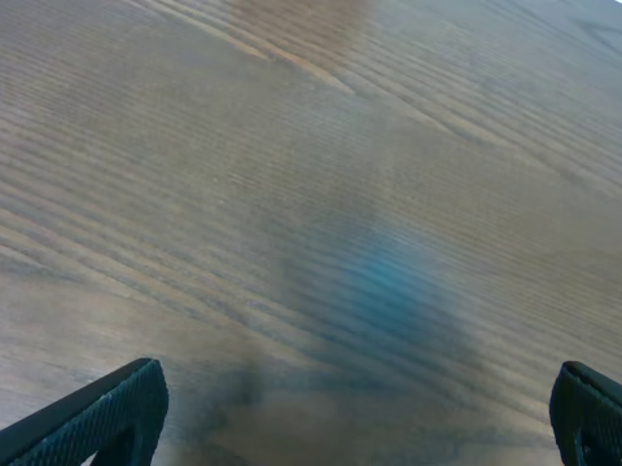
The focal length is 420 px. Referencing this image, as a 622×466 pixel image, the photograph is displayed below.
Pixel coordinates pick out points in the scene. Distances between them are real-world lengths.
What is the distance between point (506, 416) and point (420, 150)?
16.5 cm

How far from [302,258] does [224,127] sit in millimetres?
94

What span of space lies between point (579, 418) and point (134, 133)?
0.772ft

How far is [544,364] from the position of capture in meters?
0.210

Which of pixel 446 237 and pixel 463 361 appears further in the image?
pixel 446 237

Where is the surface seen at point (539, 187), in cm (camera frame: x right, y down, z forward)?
(16.0, -3.2, 27.8)

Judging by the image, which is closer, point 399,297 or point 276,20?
point 399,297

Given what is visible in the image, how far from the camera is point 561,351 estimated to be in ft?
0.708

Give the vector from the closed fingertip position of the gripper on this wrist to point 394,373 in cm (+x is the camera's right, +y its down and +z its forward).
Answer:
(3.0, 3.2, 10.0)

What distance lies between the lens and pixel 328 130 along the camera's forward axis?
26.7 cm

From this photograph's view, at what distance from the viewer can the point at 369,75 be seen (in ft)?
0.991

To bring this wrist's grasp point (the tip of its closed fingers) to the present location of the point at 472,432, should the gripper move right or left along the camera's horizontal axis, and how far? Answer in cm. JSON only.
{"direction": "right", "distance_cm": 6.5}

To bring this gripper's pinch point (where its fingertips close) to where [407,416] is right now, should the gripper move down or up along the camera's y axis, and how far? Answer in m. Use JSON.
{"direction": "down", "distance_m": 0.049}

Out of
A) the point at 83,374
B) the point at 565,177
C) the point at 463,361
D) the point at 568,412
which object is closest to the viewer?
the point at 568,412

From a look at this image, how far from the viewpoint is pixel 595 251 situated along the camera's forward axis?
0.258 metres

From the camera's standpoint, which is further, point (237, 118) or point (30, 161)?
point (237, 118)

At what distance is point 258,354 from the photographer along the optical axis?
189 mm

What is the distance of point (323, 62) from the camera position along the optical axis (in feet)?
0.982

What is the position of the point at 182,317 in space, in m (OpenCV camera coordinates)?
(-0.056, 0.037, 0.191)

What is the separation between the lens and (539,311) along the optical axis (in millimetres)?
226

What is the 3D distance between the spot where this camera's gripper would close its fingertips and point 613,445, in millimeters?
52

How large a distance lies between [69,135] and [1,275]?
79 millimetres

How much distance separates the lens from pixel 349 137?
0.266 m

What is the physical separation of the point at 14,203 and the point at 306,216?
0.134 metres

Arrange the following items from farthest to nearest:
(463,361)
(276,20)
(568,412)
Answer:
(276,20)
(463,361)
(568,412)

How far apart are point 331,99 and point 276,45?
59mm

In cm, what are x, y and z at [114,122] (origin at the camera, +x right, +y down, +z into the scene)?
(-10.5, -6.0, 23.8)
